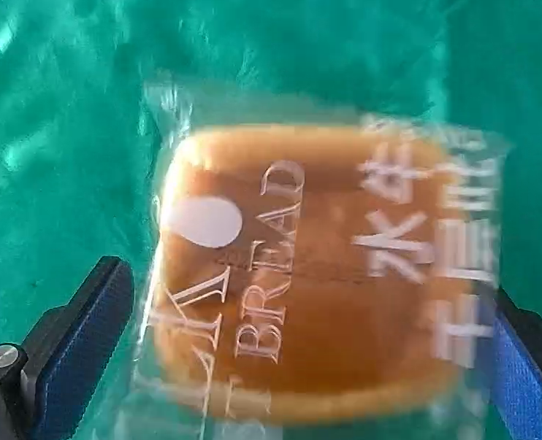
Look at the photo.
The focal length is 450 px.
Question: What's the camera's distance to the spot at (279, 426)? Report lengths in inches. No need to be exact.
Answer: roughly 4 inches

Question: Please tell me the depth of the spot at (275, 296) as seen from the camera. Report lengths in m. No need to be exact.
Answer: roughly 0.09 meters

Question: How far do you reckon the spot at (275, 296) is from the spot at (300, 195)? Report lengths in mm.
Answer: roughly 22 millimeters

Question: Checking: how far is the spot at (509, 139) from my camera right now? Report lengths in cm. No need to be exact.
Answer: roughly 15 centimeters

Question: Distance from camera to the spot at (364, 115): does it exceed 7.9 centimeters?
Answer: yes

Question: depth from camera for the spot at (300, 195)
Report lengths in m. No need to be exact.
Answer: roughly 0.10 meters

